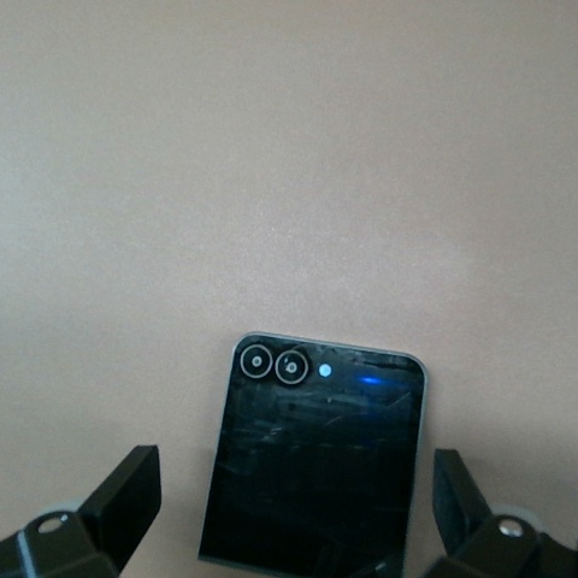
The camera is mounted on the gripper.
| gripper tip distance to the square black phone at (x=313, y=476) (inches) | 0.4 |
